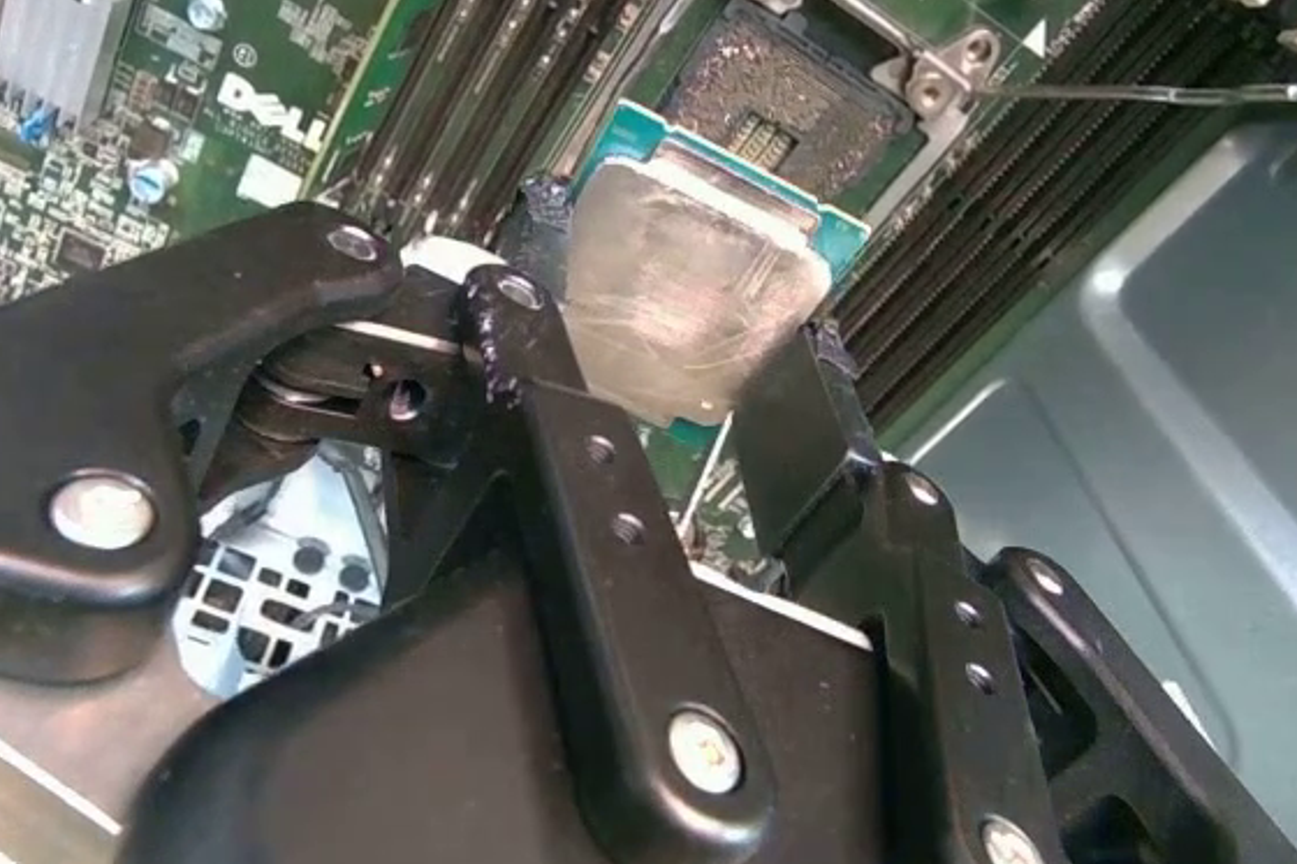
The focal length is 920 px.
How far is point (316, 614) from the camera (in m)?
0.307
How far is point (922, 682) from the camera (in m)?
0.081
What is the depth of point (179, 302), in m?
0.081
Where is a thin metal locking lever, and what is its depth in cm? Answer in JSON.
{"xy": [1159, 93], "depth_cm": 20.4}
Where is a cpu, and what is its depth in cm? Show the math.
Position in the image: (686, 283)
Opposite edges: (570, 223), (781, 336)
Apparent size = sqrt((781 - 570)^2 + (336 - 223)^2) = 239 px
True size ≈ 3.9 cm
Depth = focal length * true size / apparent size = 920 * 3.9 / 239 = 15.0 cm
